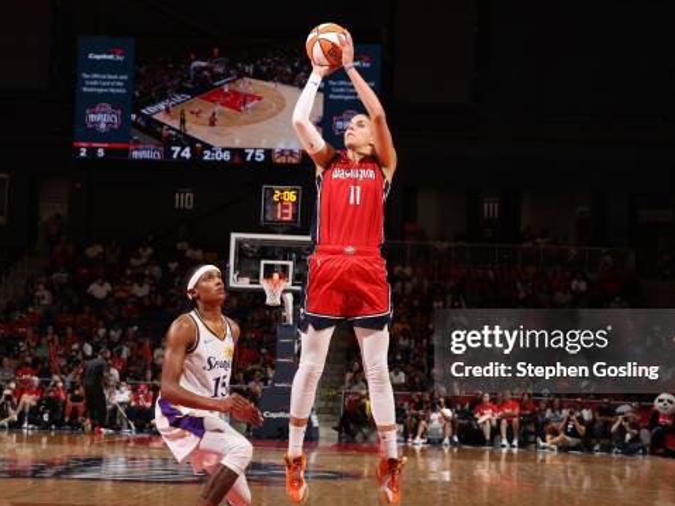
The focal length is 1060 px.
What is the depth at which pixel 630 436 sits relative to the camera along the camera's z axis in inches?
718

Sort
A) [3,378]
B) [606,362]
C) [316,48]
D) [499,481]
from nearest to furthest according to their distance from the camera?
[316,48]
[499,481]
[606,362]
[3,378]

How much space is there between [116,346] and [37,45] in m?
10.1

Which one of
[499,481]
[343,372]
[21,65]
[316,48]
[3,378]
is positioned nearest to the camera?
[316,48]

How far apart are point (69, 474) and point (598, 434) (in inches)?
414

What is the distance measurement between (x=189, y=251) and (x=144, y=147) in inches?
117

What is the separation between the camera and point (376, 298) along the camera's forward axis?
22.4ft

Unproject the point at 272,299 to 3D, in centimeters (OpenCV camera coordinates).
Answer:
(-104, 75, 1697)

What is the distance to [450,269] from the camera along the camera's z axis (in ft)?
85.4

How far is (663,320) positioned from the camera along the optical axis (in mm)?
18212

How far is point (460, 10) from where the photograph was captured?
1108 inches

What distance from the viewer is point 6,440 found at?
16464 millimetres

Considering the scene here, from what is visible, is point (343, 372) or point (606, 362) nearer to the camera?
point (606, 362)

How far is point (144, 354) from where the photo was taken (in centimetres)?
2195

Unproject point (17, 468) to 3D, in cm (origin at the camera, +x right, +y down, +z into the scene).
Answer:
(-350, 236, 1163)

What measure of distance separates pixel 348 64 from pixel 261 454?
364 inches

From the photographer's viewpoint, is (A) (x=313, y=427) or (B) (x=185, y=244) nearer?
(A) (x=313, y=427)

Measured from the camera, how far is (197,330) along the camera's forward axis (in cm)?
658

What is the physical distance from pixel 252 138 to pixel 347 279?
1950 centimetres

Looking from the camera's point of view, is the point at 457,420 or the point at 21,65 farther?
the point at 21,65

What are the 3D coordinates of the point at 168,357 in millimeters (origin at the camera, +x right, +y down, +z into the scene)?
(-1021, 630, 6409)

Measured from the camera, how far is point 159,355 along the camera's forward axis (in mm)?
20937

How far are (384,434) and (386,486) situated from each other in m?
0.35
